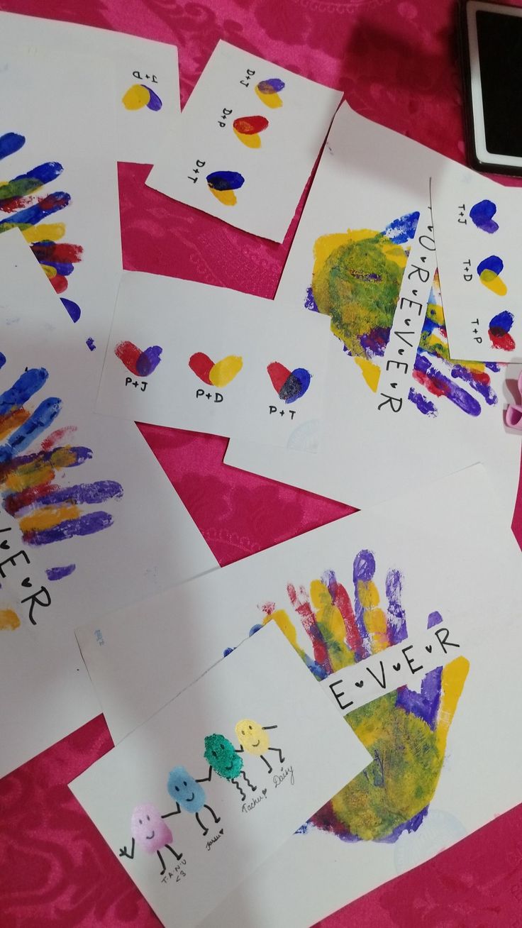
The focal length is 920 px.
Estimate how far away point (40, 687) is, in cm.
55.8
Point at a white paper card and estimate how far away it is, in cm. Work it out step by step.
Location: (215, 362)
Edges: (111, 338), (323, 388)
Size in pixels = √((323 − 111)² + (388 − 338)²) = 218 px
True size ≈ 14.7 cm
Depth = focal length × true size ÷ size in pixels = 920 × 14.7 ÷ 218 = 62.0 cm
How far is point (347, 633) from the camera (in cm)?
60.1
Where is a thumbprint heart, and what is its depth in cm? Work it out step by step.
Location: (215, 369)
Edges: (189, 366), (240, 369)
Size in pixels = √((240 − 189)² + (369 − 366)²) = 51 px
True size ≈ 3.5 cm
Depth = focal length × true size ÷ size in pixels = 920 × 3.5 ÷ 51 = 63.1 cm
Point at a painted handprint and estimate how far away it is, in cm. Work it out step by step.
Location: (385, 717)
Edges: (354, 559), (404, 829)
Size in pixels = √((404 − 354)² + (829 − 559)²) = 275 px
True size ≈ 17.8 cm
Depth = focal length × true size ÷ size in pixels = 920 × 17.8 ÷ 275 = 59.5 cm
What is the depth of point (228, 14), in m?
0.68
